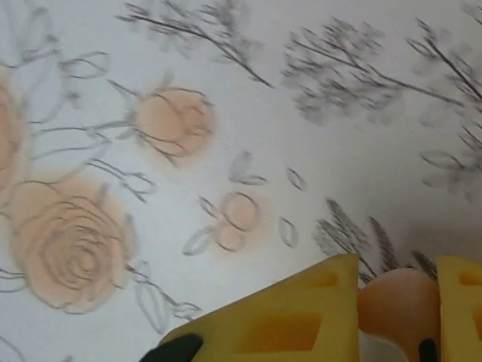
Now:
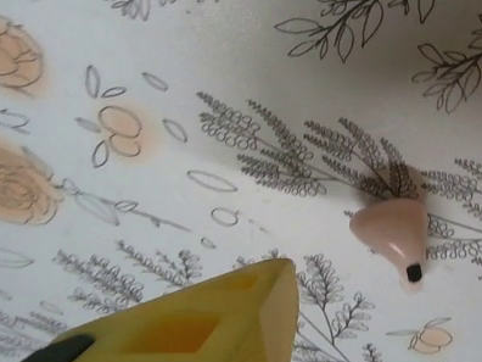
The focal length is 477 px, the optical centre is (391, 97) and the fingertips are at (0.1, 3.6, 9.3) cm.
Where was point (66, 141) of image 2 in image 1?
[174, 219]
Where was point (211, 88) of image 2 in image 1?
[342, 198]
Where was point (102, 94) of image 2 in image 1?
[242, 180]
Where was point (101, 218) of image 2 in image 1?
[149, 320]
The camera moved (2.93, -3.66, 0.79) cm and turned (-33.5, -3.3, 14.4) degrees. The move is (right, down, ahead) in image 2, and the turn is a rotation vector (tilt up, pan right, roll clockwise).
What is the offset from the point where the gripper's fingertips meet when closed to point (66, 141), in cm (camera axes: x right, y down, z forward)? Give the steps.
Match in image 1: (174, 219)
Lens distortion: small
Without the rotation = (174, 219) rotated by (33.5, 3.3, -14.4) degrees = (208, -18)
Parallax in y = -18 - 141 = -159 px
Pixels from centre = -18 - 97 = -115 px
Depth = (focal length × move down - pixels from centre × move ahead) / parallax = (477 × (-3.66) - (-115) × 0.79) / (-159) = (-1745.82 - (-90.85)) / (-159) = -1654.97 / (-159) = 10.4 cm
Right of the camera = (x - centre x) × depth / focal length = (66 - 391) × 10.4 / 477 = -7.1 cm
Down from the camera = (y - centre y) × depth / focal length = (141 - 97) × 10.4 / 477 = 1.0 cm
From the fingertips = (right, down, depth) - fingertips = (-7.1, 1.0, 10.4) - (0.1, 3.6, 9.3) = (-7.2, -2.6, 1.1) cm
If I closed now, would that point be between the fingertips? no
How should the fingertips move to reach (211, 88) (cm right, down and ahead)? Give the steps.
Match in image 1: (342, 198)
Lens distortion: small
Without the rotation = (342, 198) rotated by (33.5, 3.3, -14.4) degrees = (359, -82)
Parallax in y = -82 - 88 = -170 px
Pixels from centre = -82 - 97 = -179 px
Depth = (focal length × move down - pixels from centre × move ahead) / parallax = (477 × (-3.66) - (-179) × 0.79) / (-170) = (-1745.82 - (-141.41)) / (-170) = -1604.41 / (-170) = 9.4 cm
Right of the camera = (x - centre x) × depth / focal length = (211 - 391) × 9.4 / 477 = -3.5 cm
Down from the camera = (y - centre y) × depth / focal length = (88 - 97) × 9.4 / 477 = -0.2 cm
From the fingertips = (right, down, depth) - fingertips = (-3.5, -0.2, 9.4) - (0.1, 3.6, 9.3) = (-3.6, -3.8, 0.1) cm
If I closed now, would that point be between the fingertips? no
